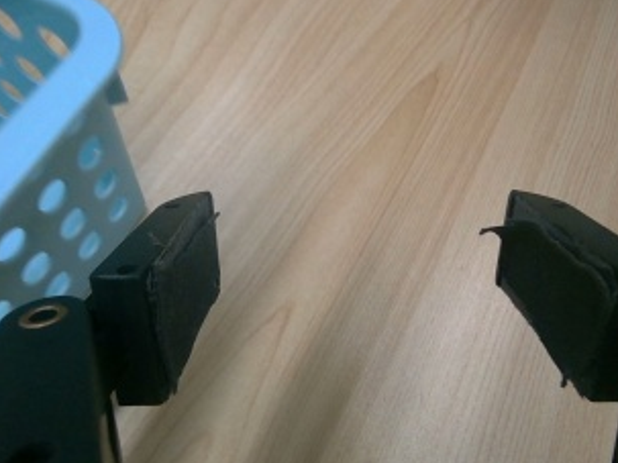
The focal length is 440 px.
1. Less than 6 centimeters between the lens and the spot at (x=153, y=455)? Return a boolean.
false
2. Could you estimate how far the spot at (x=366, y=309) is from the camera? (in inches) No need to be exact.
6 inches
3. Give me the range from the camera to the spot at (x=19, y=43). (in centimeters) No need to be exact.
12 centimeters
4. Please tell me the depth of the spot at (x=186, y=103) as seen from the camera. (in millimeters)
196 millimeters
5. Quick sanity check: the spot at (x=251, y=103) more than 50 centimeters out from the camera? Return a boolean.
false
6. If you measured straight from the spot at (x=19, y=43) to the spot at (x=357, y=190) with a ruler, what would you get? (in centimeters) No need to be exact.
12 centimeters
